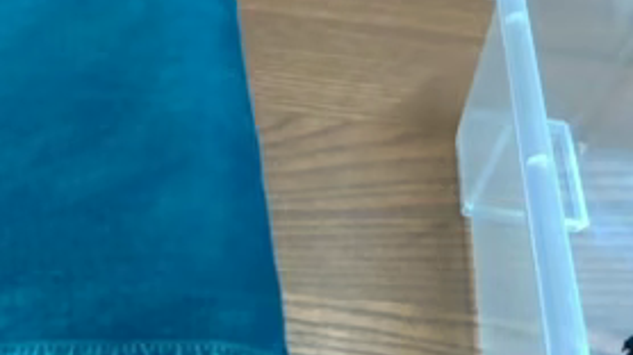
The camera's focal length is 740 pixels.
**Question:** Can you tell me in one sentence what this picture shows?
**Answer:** A blue cloth lies on the left of a wood-grain surface, with a clear plastic container on the right.

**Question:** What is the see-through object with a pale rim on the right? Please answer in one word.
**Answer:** Container

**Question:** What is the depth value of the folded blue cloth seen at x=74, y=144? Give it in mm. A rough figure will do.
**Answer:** 345

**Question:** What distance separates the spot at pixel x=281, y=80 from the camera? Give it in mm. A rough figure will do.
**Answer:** 470

